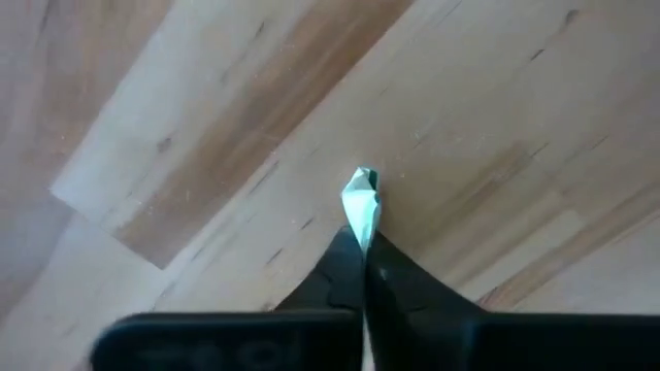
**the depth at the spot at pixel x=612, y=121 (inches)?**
Its depth is about 3.6 inches.

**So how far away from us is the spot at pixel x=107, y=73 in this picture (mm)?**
I'd say 90 millimeters.

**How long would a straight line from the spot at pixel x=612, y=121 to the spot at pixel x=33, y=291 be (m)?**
0.196 meters or so.

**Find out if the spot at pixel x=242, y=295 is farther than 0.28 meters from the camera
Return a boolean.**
False

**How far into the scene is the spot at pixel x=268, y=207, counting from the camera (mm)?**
About 105 millimeters from the camera.

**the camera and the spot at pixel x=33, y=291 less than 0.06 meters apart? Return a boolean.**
False

